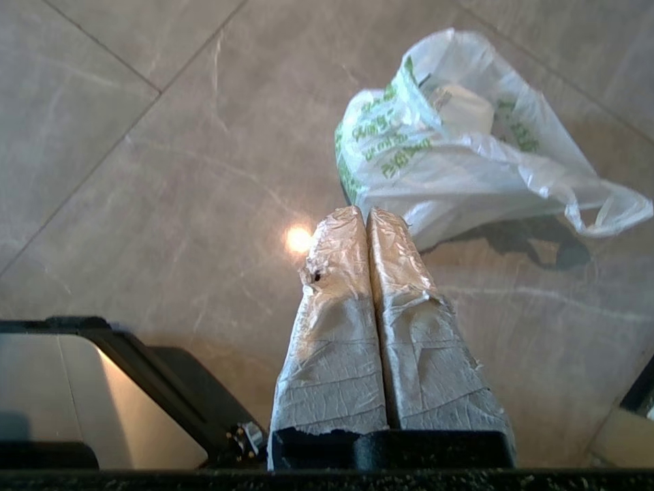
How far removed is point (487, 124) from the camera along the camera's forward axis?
1.851 ft

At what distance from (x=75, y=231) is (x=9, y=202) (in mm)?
116

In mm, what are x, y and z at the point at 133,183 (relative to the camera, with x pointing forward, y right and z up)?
(680, -301, 96)

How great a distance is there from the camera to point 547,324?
0.652 meters

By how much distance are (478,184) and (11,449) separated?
0.521m

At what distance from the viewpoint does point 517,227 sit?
0.670 metres

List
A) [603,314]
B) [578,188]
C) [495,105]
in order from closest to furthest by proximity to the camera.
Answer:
[578,188] → [495,105] → [603,314]

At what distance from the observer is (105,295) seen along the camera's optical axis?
655 mm

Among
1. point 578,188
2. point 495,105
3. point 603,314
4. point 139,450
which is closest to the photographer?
point 139,450

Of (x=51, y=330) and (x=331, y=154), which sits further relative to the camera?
(x=331, y=154)

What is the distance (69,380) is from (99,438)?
0.186 feet

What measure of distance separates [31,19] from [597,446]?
109.5 centimetres

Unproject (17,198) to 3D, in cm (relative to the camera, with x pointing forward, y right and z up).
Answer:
(67.7, -48.1, 7.2)

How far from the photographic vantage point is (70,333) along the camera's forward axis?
0.383 m

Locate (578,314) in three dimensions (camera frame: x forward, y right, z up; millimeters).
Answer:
(655, 374, -102)

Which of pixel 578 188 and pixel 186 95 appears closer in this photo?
pixel 578 188

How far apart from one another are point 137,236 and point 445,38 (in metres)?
0.506

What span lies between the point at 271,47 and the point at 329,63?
0.321 feet

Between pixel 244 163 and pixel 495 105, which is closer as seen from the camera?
pixel 495 105

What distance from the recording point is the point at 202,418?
1.388 feet

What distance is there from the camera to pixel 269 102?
69.9cm

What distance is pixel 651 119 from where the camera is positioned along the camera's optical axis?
2.291 ft

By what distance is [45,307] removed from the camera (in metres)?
0.653
